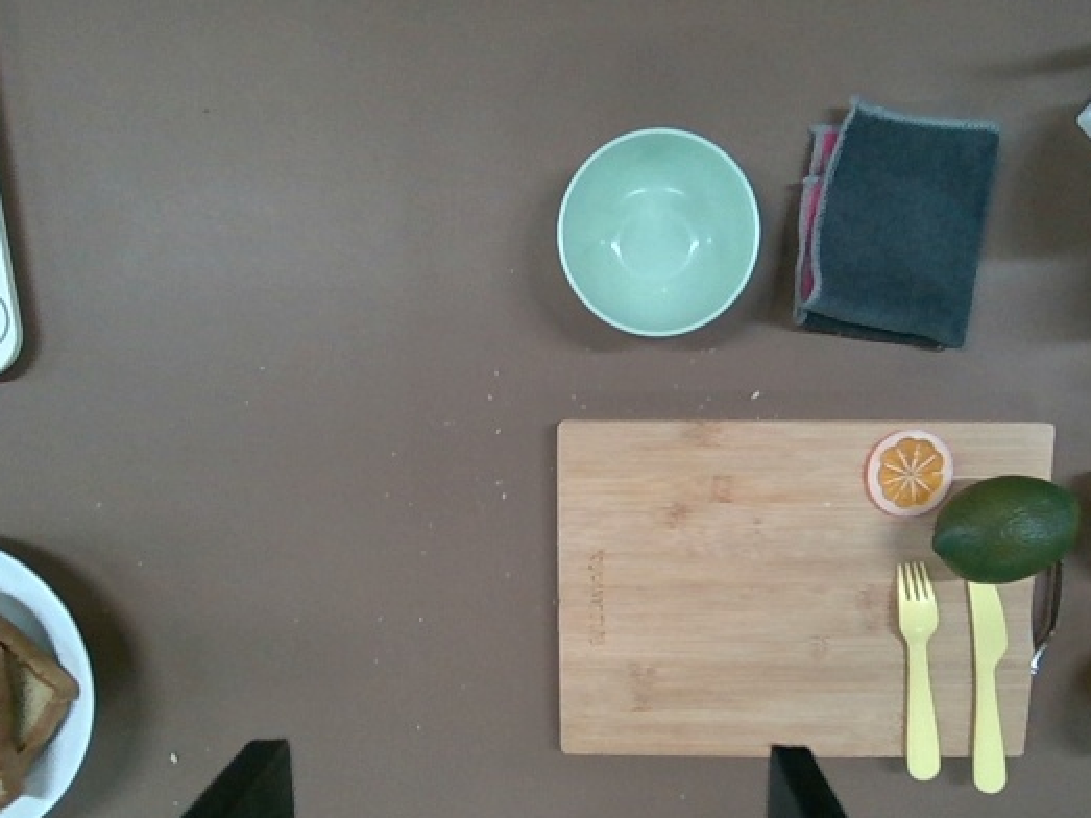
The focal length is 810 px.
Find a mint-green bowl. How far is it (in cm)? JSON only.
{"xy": [658, 215], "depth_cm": 51.2}
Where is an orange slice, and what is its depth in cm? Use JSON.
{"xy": [908, 472], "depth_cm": 53.0}
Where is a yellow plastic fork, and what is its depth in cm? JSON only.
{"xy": [916, 608], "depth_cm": 53.7}
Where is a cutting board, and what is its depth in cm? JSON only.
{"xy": [726, 551], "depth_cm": 54.6}
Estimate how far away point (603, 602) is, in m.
0.555
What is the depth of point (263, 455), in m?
0.561
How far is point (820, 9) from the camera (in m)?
0.506
